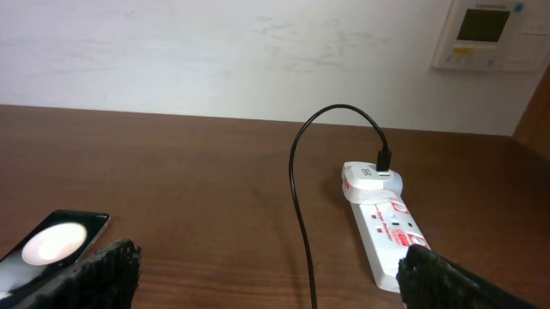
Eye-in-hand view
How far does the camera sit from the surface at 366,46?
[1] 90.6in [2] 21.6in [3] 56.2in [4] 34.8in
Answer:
[2]
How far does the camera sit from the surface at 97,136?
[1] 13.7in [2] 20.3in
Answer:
[2]
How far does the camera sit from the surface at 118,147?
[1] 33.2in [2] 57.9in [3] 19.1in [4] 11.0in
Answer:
[3]
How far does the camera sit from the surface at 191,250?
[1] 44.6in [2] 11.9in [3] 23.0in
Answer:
[2]
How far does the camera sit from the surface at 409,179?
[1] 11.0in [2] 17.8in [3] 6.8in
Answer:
[2]
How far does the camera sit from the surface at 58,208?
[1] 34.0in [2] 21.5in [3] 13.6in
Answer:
[3]
